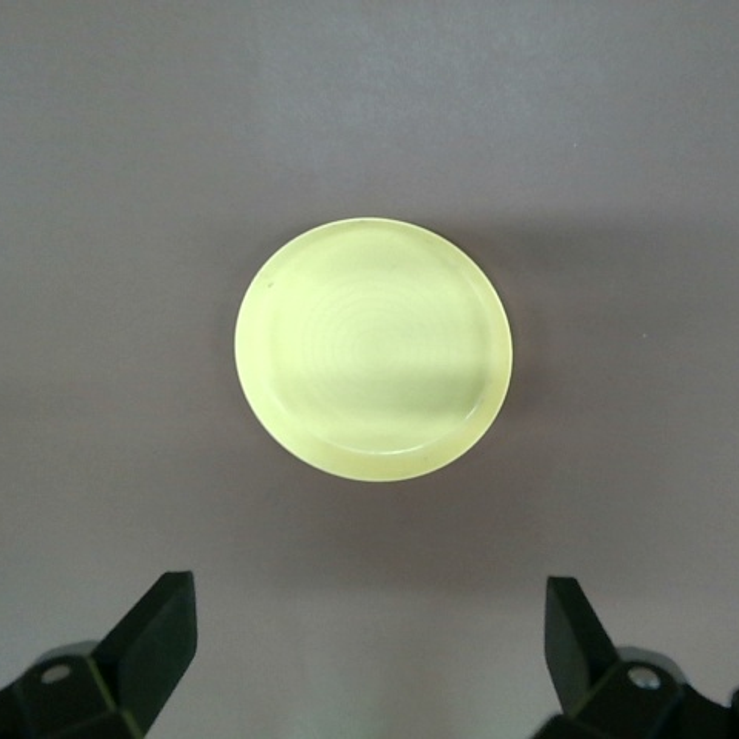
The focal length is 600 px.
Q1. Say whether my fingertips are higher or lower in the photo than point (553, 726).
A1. Higher

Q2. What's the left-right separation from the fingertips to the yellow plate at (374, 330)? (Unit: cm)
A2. Left: 1.4 cm

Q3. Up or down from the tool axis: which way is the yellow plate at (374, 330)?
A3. Up

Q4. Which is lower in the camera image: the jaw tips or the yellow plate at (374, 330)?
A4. The jaw tips

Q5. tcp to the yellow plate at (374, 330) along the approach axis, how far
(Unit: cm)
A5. About 24.8 cm

